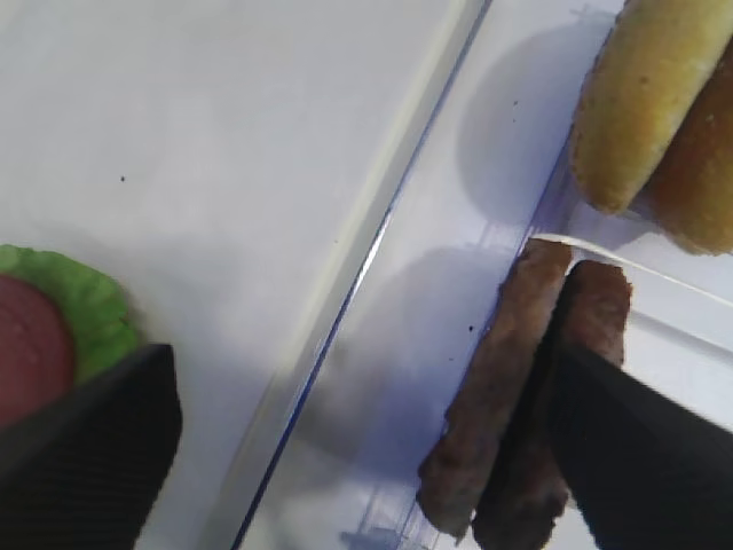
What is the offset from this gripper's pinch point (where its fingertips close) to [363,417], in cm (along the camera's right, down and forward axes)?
(-0.2, 3.2, 10.8)

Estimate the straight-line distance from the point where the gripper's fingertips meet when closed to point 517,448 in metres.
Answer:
0.040

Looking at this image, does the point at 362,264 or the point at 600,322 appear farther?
the point at 362,264

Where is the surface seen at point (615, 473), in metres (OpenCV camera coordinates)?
(0.038, 0.034, 0.088)

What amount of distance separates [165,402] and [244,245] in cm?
14.5

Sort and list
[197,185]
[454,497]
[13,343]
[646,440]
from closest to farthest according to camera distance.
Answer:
[646,440] < [454,497] < [13,343] < [197,185]

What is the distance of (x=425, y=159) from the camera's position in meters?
0.244

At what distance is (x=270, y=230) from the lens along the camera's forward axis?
24.5 cm

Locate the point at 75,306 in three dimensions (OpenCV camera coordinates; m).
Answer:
(-0.120, 0.020, 0.230)

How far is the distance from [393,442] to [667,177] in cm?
13.8

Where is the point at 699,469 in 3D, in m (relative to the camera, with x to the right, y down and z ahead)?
(0.042, 0.027, 0.072)

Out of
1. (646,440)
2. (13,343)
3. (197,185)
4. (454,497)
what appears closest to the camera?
(646,440)

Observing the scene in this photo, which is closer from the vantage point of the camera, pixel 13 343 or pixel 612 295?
pixel 612 295

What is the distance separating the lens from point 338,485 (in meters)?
0.224

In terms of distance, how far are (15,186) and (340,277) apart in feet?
0.534

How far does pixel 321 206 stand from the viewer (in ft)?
0.801

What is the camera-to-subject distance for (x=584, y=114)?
0.163m

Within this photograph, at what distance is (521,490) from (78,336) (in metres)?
0.181

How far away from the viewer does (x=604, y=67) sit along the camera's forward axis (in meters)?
0.156

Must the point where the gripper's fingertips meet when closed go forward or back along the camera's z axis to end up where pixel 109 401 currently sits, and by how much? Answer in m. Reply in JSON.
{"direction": "back", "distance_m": 0.028}

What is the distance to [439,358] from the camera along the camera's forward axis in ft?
0.747

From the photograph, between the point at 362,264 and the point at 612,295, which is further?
the point at 362,264

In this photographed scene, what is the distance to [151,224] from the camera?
25.3cm

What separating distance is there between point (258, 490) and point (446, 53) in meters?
0.202

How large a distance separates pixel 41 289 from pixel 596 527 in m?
0.223

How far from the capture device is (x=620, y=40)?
152mm

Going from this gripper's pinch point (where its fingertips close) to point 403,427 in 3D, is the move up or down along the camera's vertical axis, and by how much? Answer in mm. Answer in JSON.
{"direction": "down", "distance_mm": 35}
